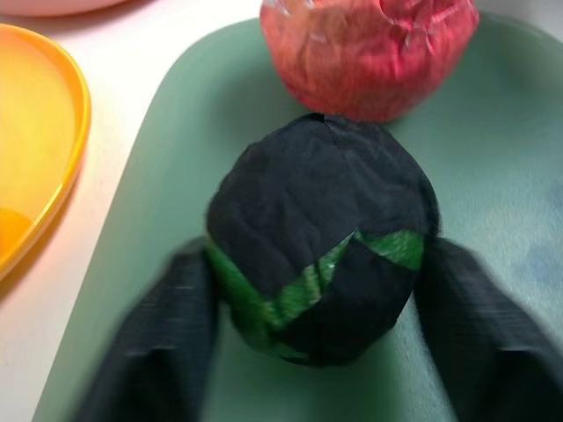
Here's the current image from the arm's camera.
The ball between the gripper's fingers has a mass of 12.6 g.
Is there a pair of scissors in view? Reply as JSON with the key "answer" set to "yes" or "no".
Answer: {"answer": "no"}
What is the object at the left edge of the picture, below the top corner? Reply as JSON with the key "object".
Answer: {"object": "round orange dish"}
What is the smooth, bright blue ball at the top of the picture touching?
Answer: That ball is red and crinkled, not smooth and blue; it touches the black and green one.
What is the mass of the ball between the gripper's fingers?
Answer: The ball between the gripper's fingers has a mass of 12.6 g.
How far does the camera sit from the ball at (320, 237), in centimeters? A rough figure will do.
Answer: 7 centimetres
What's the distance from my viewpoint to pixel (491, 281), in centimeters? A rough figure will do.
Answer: 7 centimetres
